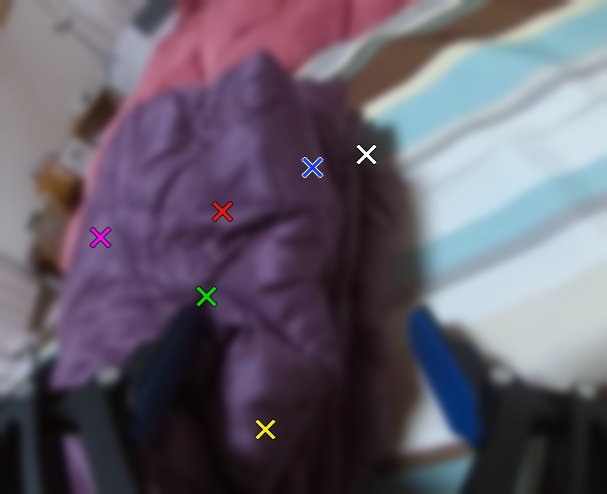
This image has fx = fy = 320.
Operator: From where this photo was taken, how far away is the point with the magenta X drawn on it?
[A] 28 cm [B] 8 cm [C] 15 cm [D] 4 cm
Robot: C
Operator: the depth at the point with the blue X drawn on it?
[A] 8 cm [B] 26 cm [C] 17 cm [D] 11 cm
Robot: D
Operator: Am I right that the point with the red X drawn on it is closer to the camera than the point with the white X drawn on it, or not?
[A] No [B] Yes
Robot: B
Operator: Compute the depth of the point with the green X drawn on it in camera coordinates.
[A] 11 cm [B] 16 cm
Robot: A
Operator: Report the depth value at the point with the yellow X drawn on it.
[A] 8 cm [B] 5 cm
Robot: A
